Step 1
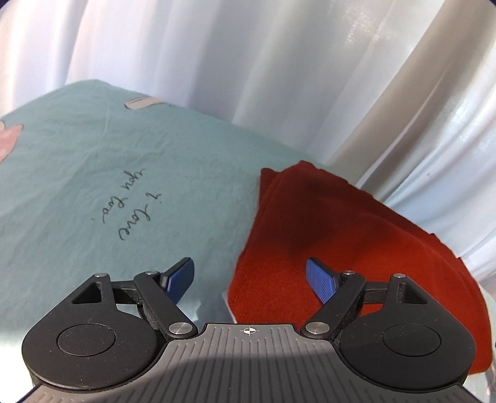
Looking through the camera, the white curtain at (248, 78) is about 11 inches away.
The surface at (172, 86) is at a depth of 13 inches.
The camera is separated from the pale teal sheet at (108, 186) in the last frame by 7 inches.
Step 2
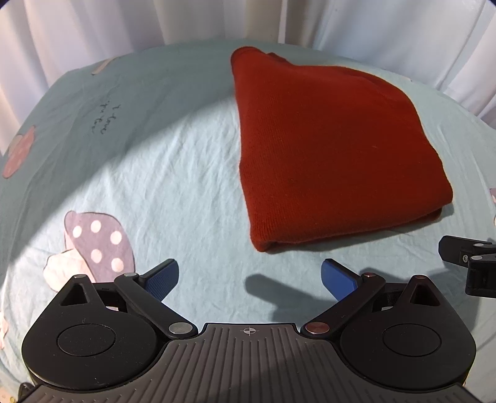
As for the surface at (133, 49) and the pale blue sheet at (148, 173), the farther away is the surface at (133, 49).
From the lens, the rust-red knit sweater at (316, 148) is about 7 inches away.
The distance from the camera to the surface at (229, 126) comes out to 10 inches.
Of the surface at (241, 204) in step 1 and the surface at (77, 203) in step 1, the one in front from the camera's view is the surface at (77, 203) in step 1.
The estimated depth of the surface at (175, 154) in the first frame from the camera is 10 inches.
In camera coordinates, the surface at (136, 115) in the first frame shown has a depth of 11 inches.
